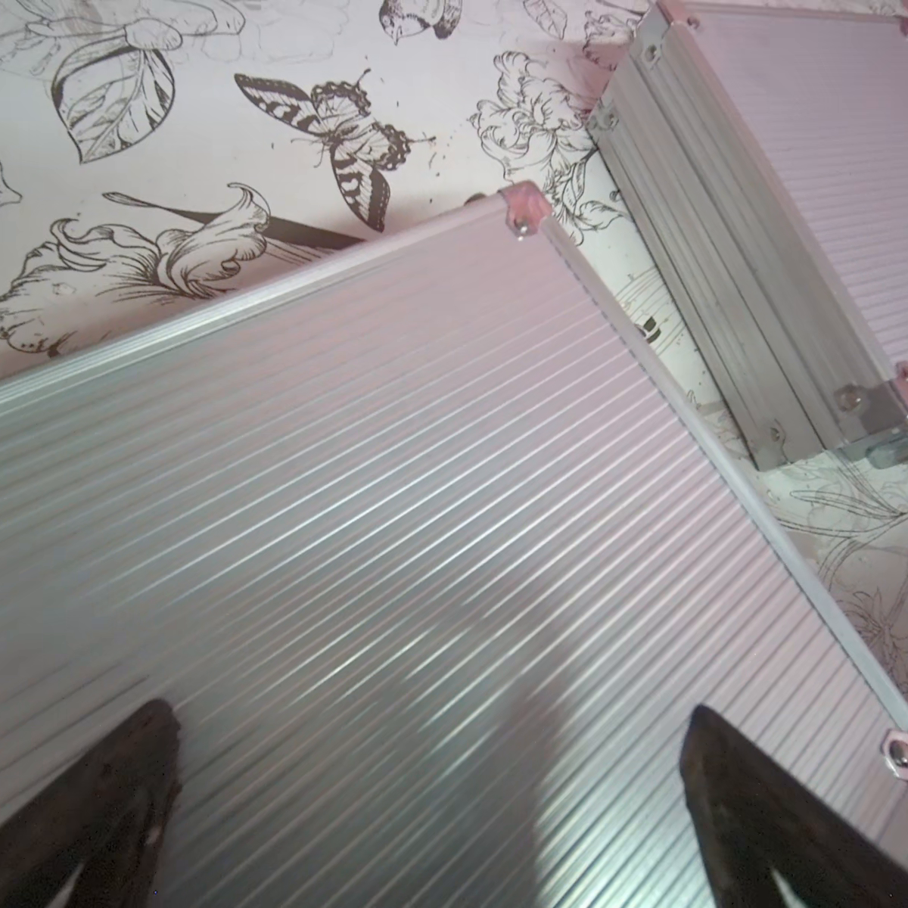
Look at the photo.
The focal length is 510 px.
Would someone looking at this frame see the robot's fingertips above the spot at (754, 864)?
Yes.

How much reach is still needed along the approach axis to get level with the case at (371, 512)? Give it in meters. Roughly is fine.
0.04 m along the approach axis.

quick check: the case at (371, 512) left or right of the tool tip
Should be left.

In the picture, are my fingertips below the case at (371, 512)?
Yes.

